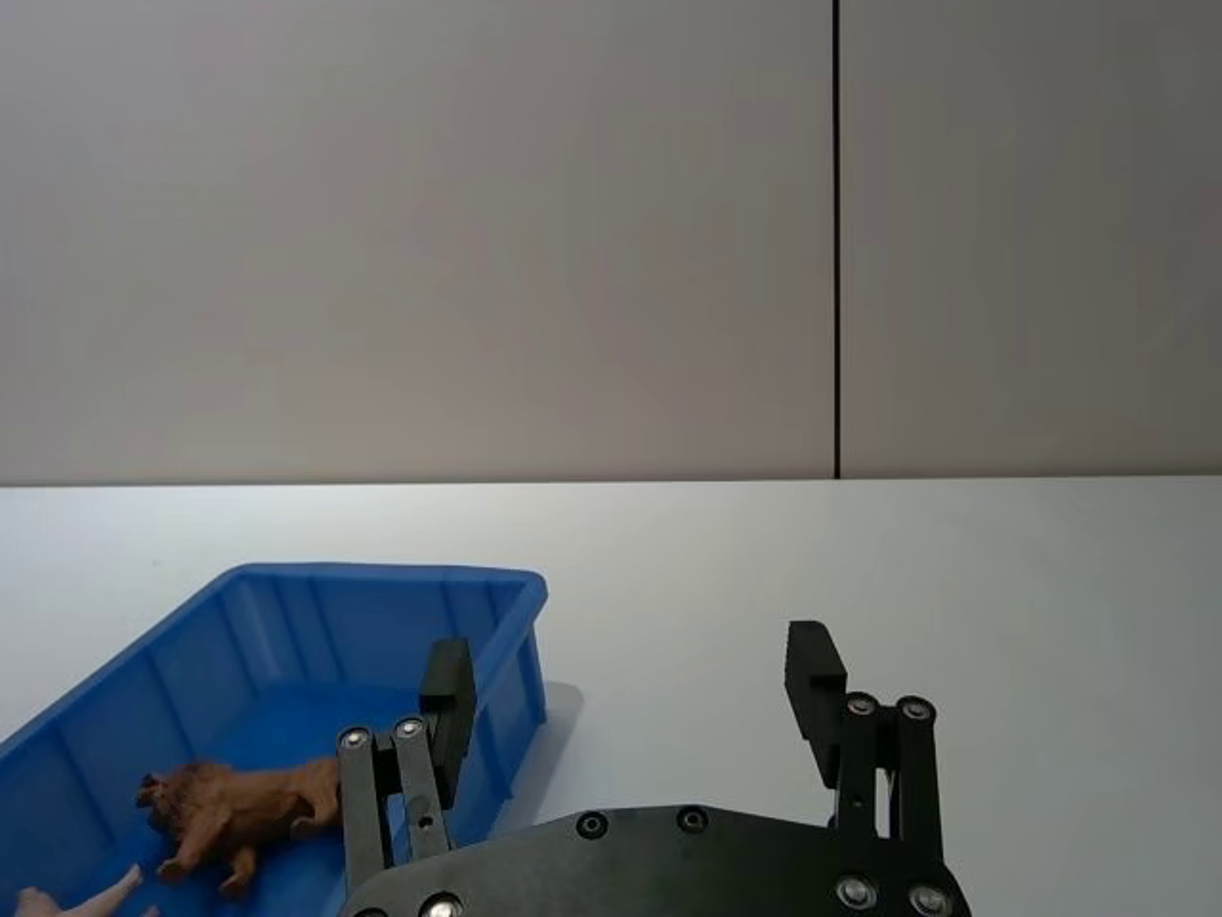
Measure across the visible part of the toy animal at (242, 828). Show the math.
Actual span ≈ 6.3 cm
Endpoints: (164, 831), (326, 826)
Span in the image = √((326 - 164)² + (831 - 826)²) = 162 px
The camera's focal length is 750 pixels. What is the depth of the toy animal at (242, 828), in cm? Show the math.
Distance = focal length × actual span / span in the image = 750 × 6.3 / 162 = 29.2 cm
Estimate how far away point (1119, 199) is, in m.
0.458
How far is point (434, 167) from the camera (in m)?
0.550
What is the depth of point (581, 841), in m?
0.110
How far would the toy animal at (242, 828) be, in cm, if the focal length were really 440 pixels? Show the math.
Distance = focal length × actual span / span in the image = 440 × 6.3 / 162 = 17.1 cm
